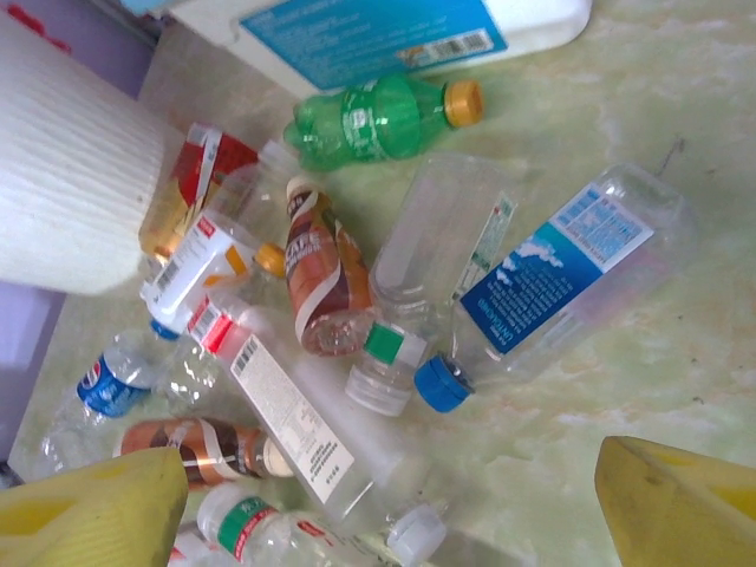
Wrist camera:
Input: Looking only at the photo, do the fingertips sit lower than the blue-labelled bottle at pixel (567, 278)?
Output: Yes.
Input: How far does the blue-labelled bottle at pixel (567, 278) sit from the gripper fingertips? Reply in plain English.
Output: About 15.9cm.
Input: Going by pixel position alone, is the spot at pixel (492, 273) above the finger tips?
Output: Yes.
